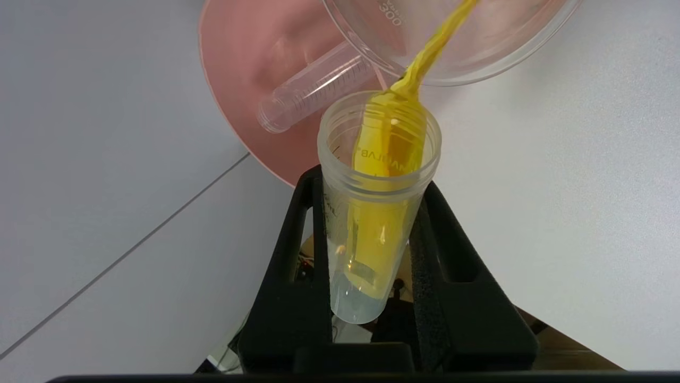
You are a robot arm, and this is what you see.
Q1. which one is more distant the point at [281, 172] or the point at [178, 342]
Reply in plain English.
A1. The point at [178, 342] sits farther back.

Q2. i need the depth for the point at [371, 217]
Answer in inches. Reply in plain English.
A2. 4.0 inches.

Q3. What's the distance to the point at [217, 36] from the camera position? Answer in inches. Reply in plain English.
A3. The depth is 8.8 inches.

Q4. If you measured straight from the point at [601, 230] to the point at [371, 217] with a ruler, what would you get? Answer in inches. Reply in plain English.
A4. It's about 8.5 inches.

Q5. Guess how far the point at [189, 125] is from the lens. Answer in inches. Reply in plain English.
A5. It's about 13.1 inches away.

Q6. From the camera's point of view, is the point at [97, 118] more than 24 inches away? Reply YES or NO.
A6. NO

